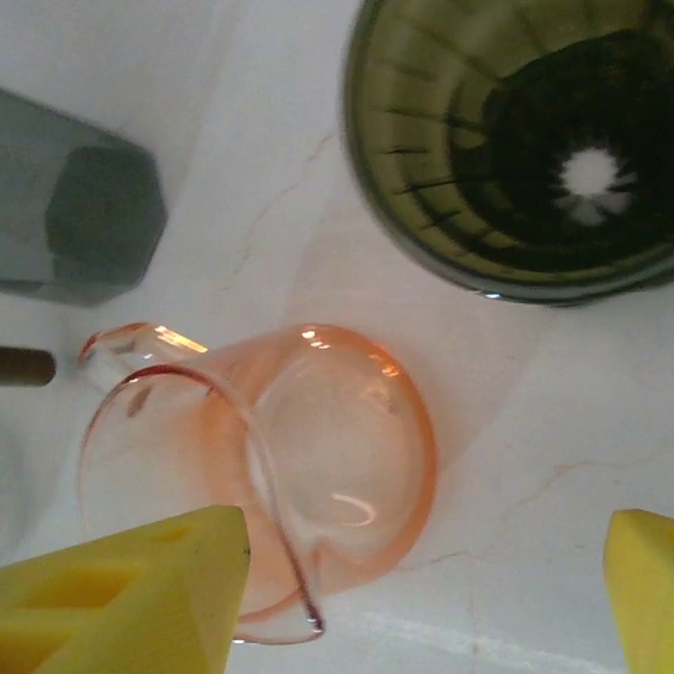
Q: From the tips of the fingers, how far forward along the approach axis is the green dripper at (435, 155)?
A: 3.6in.
